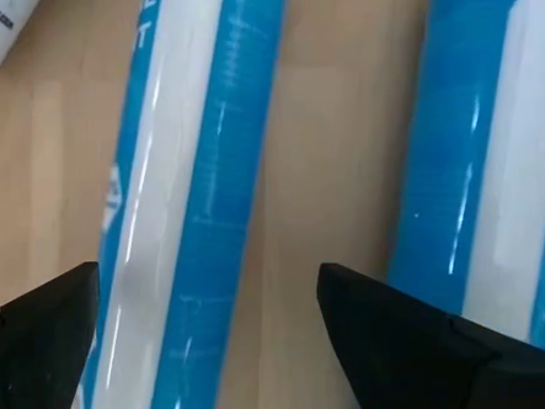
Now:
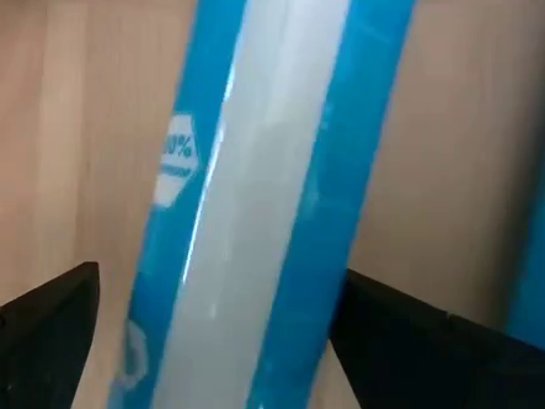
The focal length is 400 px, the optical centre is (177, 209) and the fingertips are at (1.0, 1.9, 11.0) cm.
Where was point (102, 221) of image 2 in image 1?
[77, 242]
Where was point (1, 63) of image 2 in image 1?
[2, 129]
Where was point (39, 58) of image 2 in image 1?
[29, 123]
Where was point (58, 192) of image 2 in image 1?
[45, 224]
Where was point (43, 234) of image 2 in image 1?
[34, 256]
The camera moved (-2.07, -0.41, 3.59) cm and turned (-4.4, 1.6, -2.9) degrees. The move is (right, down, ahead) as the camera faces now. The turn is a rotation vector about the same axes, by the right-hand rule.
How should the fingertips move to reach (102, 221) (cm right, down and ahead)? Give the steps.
Match in image 1: (77, 242)
Lens distortion: small
With the camera's turn undone = (77, 242) rotated by (4.4, -1.6, 2.9) degrees = (65, 206)
Disparity in x = 65 - 102 = -37 px
Pixels from centre = 65 - 177 = -112 px
Depth = (focal length * move right - pixels from centre * move ahead) / disparity = (400 * (-2.07) - (-112) * 3.59) / (-37) = (-828 - (-402.08)) / (-37) = -425.92 / (-37) = 11.5 cm
Right of the camera = (x - centre x) * depth / focal length = (102 - 177) * 11.5 / 400 = -2.2 cm
Down from the camera = (y - centre y) * depth / focal length = (221 - 209) * 11.5 / 400 = 0.3 cm
From the fingertips = (right, down, depth) - fingertips = (-2.2, 0.3, 11.5) - (1.0, 1.9, 11.0) = (-3.2, -1.6, 0.5) cm
Between the fingers? maybe
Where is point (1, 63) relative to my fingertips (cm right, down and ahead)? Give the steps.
Match in image 1: (2, 129)
Lens distortion: small
With the camera's turn undone = (2, 129) rotated by (4.4, -1.6, 2.9) degrees = (-10, 86)
Disparity in y = 86 - 63 = 23 px
Pixels from centre = 86 - 209 = -123 px
Depth = (focal length * move down - pixels from centre * move ahead) / disparity = (400 * (-0.41) - (-123) * 3.59) / 23 = (-164 - (-441.57)) / 23 = 277.57 / 23 = 12.1 cm
Right of the camera = (x - centre x) * depth / focal length = (1 - 177) * 12.1 / 400 = -5.3 cm
Down from the camera = (y - centre y) * depth / focal length = (63 - 209) * 12.1 / 400 = -4.4 cm
From the fingertips = (right, down, depth) - fingertips = (-5.3, -4.4, 12.1) - (1.0, 1.9, 11.0) = (-6.3, -6.3, 1.1) cm
Between the fingers? no
